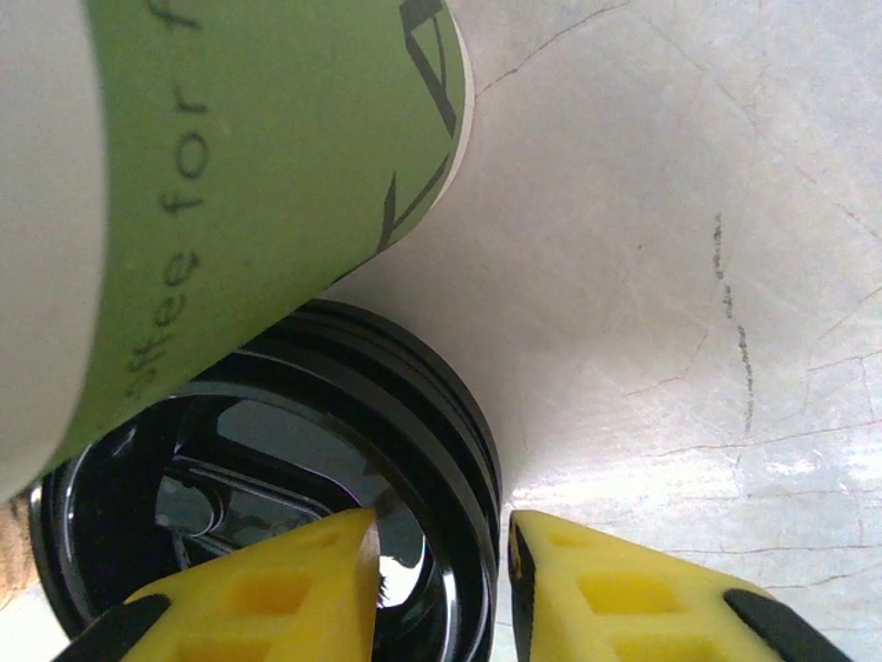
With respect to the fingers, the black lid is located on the left.
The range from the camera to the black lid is 0.09 m.
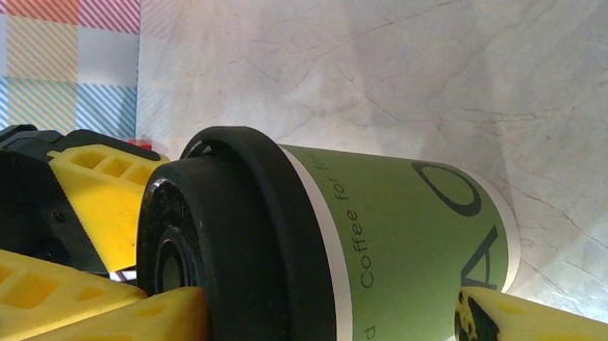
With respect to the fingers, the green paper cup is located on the right.
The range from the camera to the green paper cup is 0.10 m.
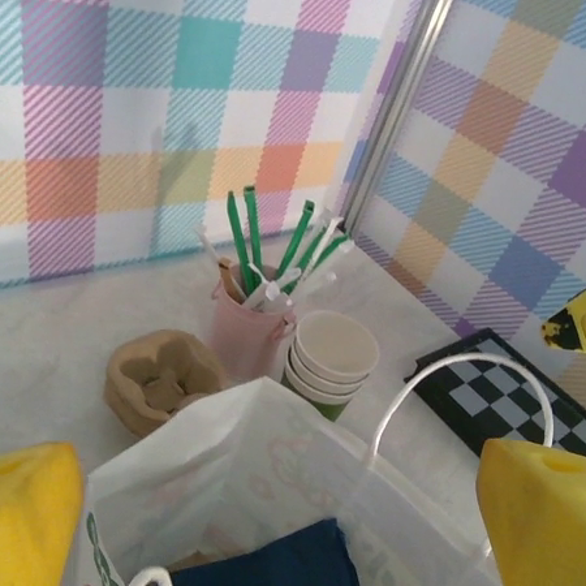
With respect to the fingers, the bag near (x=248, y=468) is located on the left.
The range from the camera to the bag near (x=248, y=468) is 0.33 m.
